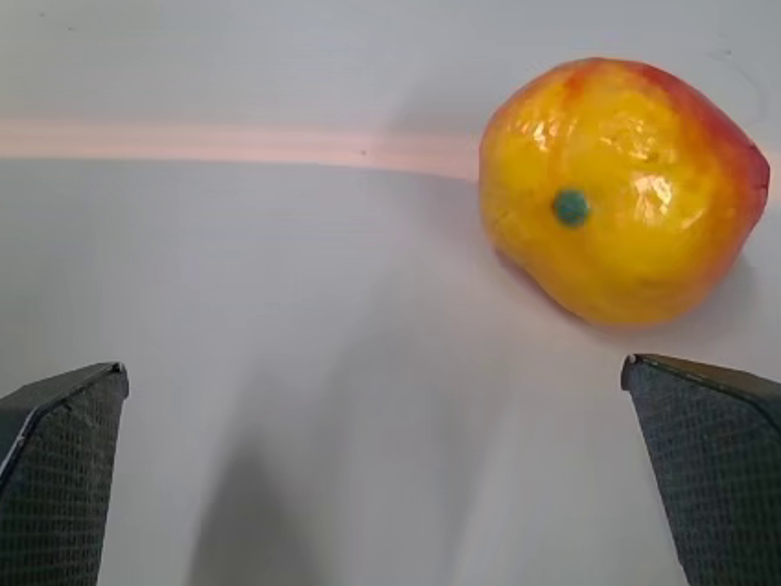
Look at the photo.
Q1. What's the depth of the orange-red fruit in this frame in centimetres?
A1. It's about 14.5 centimeters away.

Q2. will need to grip the orange-red fruit, how wide is it
I need it in centimetres.
A2. Approximately 5.9 centimeters.

